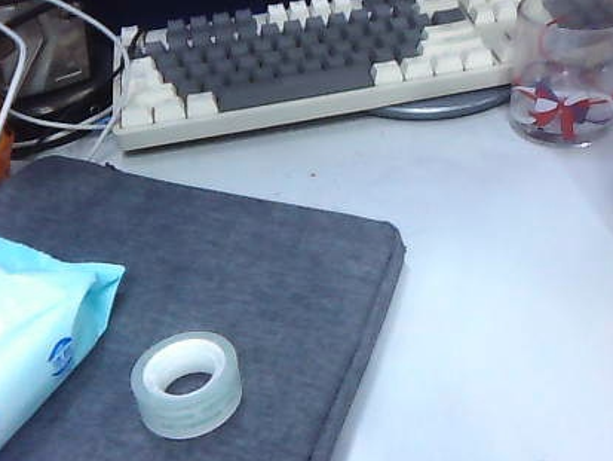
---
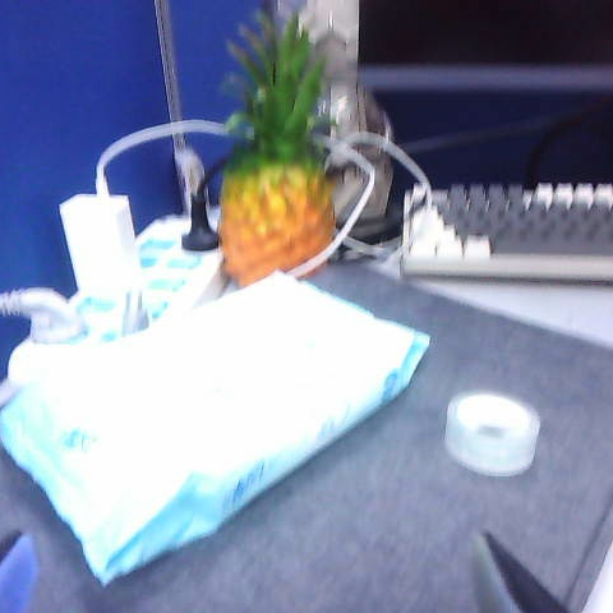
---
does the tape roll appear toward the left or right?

right

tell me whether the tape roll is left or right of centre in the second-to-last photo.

left

